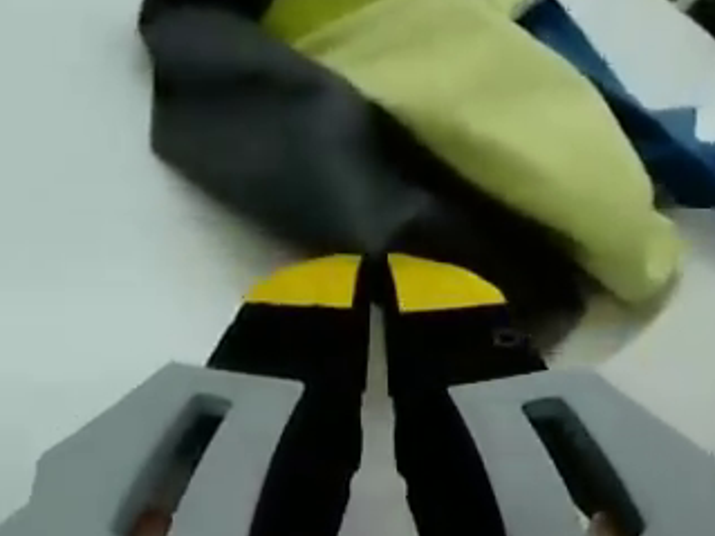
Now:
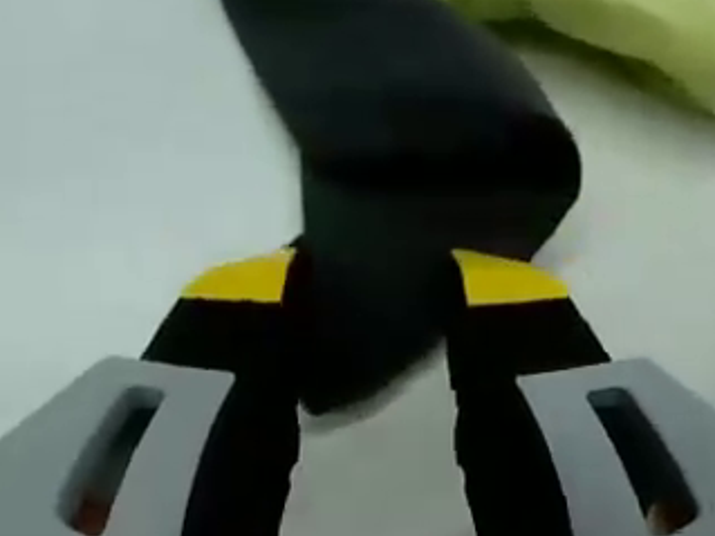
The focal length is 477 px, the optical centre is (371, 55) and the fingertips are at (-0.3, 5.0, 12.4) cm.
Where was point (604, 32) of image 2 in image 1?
[514, 189]
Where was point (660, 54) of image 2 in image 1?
[565, 222]
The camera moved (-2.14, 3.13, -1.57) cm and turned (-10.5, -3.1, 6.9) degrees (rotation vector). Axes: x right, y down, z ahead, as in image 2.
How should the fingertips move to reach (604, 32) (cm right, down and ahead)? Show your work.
Match in image 1: (514, 189)
Lens distortion: too large to triangulate
Depth ~ 18.8 cm
Right of the camera ~ 10.0 cm
Down from the camera ~ -1.0 cm
Offset = (right, down, depth) - fingertips = (10.0, -1.0, 18.8) - (-0.3, 5.0, 12.4) = (10.3, -6.0, 6.4) cm
Between the fingers? no
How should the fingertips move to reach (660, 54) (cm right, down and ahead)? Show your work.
Match in image 1: (565, 222)
Lens distortion: too large to triangulate
Depth ~ 17.9 cm
Right of the camera ~ 12.4 cm
Down from the camera ~ 0.0 cm
Offset = (right, down, depth) - fingertips = (12.4, 0.0, 17.9) - (-0.3, 5.0, 12.4) = (12.7, -5.0, 5.5) cm
Between the fingers? no
